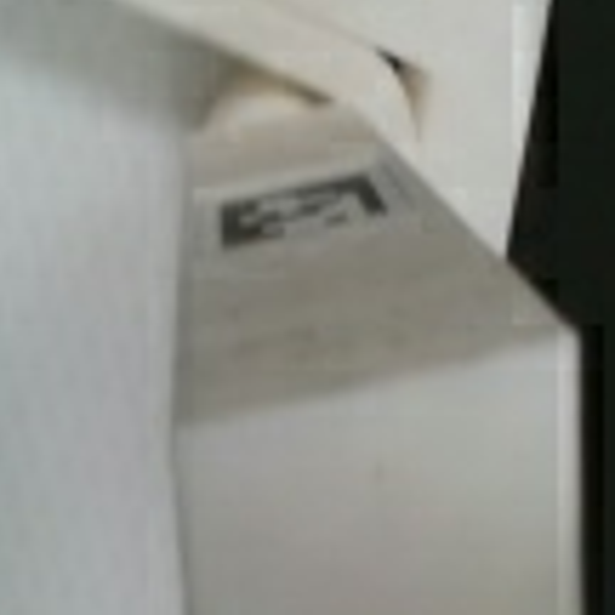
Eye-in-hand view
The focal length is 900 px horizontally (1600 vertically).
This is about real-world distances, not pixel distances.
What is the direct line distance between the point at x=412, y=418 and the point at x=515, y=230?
That's roughly 143 mm.

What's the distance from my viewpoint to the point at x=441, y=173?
Somewhere near 176 mm.

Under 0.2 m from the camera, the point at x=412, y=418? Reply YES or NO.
YES.

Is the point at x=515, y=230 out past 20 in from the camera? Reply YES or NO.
NO.

